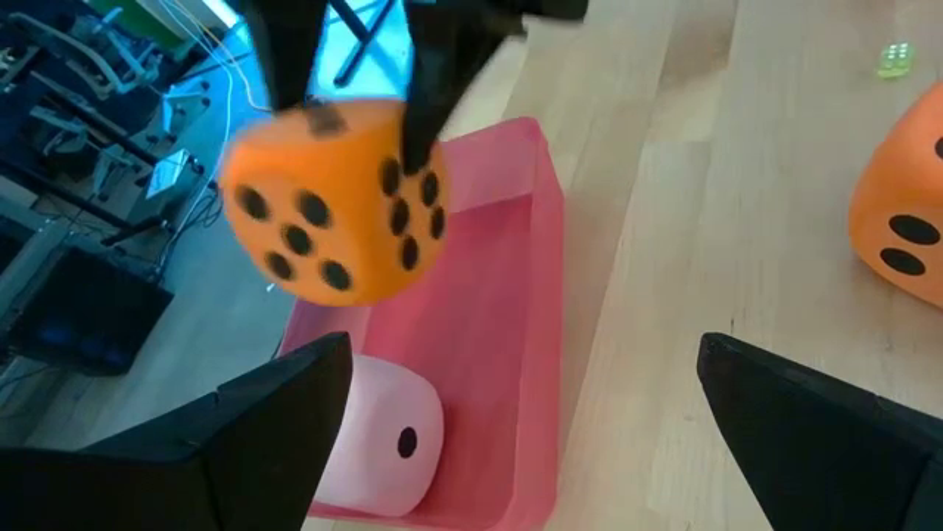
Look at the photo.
Estimate the sideways and vertical offset of the orange die at 335,219 from the gripper's line of sight. Give it in cm. A rough figure will do.
7 cm to the left; 1 cm up
How much does the wrist need to advance for the fingertips to be even with the orange die at 335,219, in cm? A rough figure will do.
around 9 cm
Quick one: lateral offset from the jaws to the red tray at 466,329, in cm? A rough figure will do.
2 cm to the left
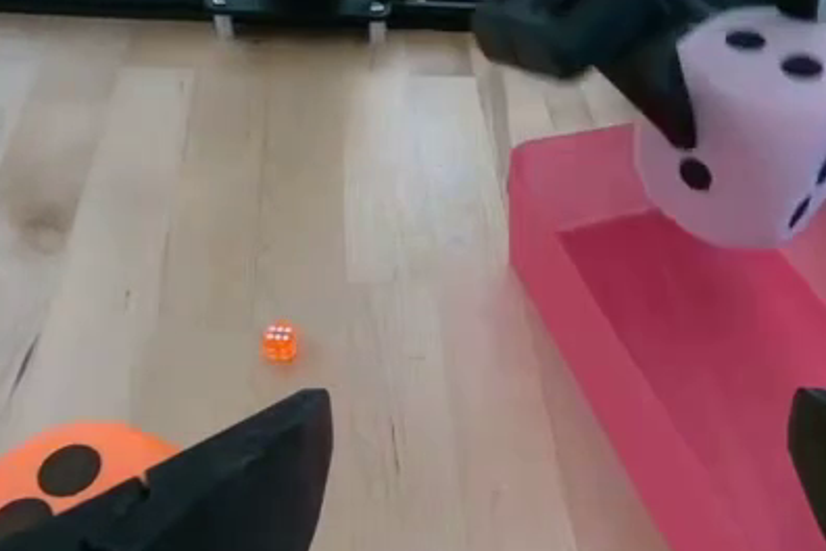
Estimate the sideways and vertical offset of the pale pink die at 781,76 from the gripper's line of sight. Give it in cm. A rough figure will do.
10 cm to the right; 5 cm up
How much does the wrist need to advance for the fingertips to be even with the pink-red tray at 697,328, in cm? A rough figure will do.
around 25 cm
Quick one: lateral offset from the jaws to the orange die at 280,337, in cm? A rough figure will do.
12 cm to the left
